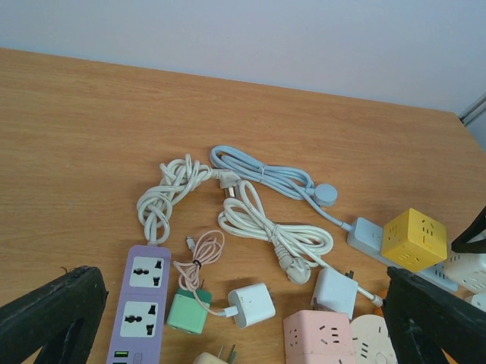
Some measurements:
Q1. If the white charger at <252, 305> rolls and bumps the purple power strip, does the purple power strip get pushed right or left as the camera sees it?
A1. left

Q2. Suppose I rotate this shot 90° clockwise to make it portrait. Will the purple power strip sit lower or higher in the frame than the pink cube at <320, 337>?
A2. higher

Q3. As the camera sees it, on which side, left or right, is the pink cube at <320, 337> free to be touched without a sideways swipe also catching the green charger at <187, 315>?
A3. right

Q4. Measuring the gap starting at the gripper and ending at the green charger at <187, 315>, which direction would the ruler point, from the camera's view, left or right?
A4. left

